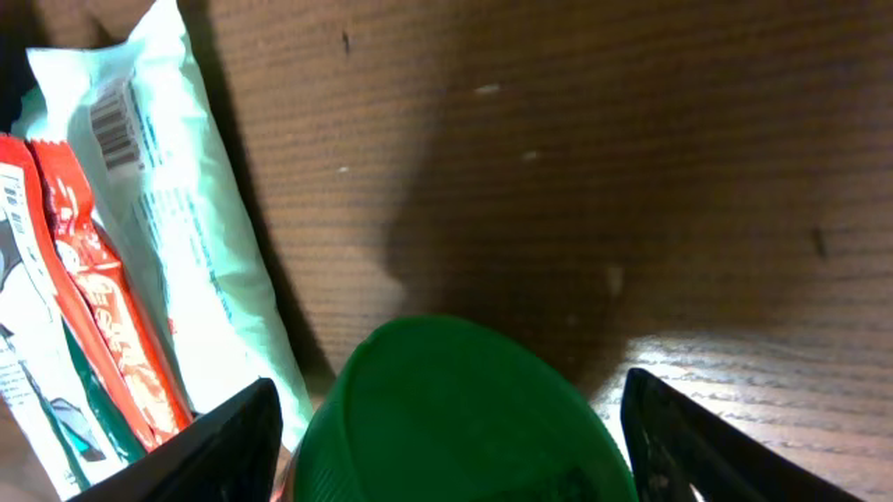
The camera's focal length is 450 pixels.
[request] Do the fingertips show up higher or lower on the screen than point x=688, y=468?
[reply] higher
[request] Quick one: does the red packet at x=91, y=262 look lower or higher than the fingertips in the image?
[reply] higher
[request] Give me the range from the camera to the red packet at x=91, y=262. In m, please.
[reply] ~0.109m
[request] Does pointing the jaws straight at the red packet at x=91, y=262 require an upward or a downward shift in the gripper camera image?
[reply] up
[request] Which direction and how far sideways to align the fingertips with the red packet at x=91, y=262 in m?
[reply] left by 0.086m
